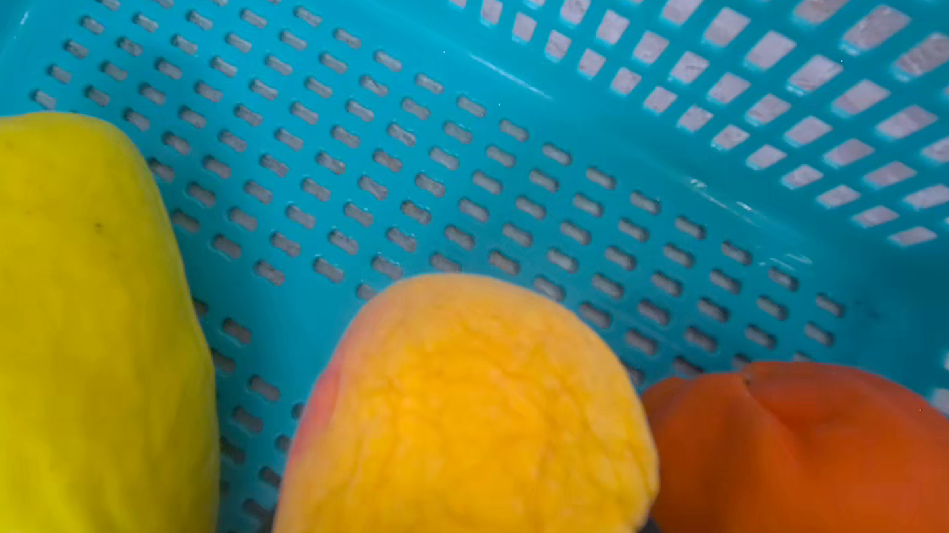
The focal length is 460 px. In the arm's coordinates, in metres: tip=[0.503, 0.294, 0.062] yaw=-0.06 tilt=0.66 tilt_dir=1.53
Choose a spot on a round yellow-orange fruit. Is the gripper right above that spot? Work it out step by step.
Round yellow-orange fruit: at (459, 443)
Spot straight below the gripper: (445, 466)
Gap right in the image ~ 0.002 m
Gap up in the image ~ 0.014 m
Image right, in the arm's axes = (cos(yaw), sin(yaw)) = (cos(-0.06), sin(-0.06)) = (0.998, -0.060)
Image up, in the arm's axes = (-sin(yaw), cos(yaw)) = (0.060, 0.998)
Move = gap right * image right + gap up * image up = 0.002 * (0.998, -0.060) + 0.014 * (0.060, 0.998) = (0.003, 0.014) m
Target = tip + move = (0.503, 0.294) + (0.003, 0.014) = (0.506, 0.308) m
Distance to move = sqrt(0.003**2 + 0.014**2) = 0.014 m
Lined up (within 0.02 m)? 0.014 < 0.02, so yes
